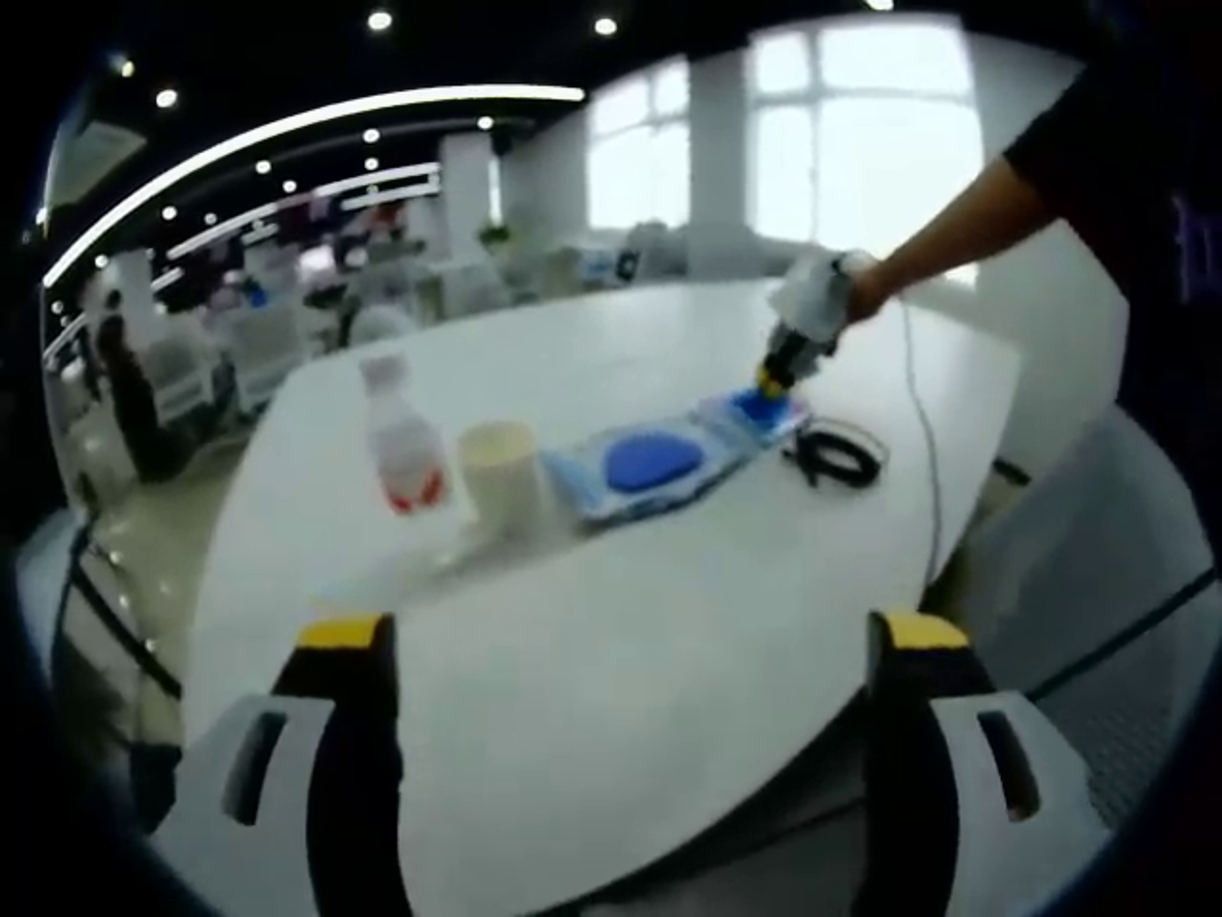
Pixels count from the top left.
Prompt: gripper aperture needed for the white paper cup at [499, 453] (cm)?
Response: 5.6 cm

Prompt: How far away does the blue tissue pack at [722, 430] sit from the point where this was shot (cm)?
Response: 45.4 cm

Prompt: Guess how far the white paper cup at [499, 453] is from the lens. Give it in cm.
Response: 30.8 cm

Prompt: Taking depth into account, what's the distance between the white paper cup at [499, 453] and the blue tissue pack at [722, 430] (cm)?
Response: 25.6 cm

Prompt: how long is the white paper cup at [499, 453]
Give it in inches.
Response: 3.9 in

